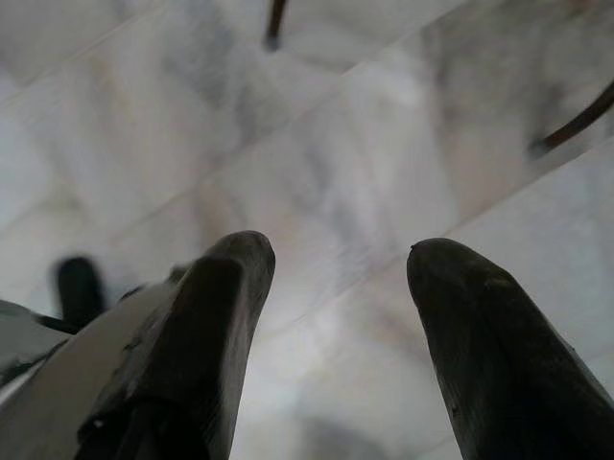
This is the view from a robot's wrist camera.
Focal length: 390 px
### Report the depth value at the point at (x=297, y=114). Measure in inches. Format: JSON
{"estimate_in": 22.5}

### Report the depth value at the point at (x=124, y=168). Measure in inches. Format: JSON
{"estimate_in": 22.7}

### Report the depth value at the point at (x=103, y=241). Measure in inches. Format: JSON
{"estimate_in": 23.2}

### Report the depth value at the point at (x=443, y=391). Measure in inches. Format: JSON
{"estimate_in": 3.3}

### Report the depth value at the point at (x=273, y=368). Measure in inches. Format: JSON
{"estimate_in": 24.3}

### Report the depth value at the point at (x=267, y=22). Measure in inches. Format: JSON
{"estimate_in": 21.8}

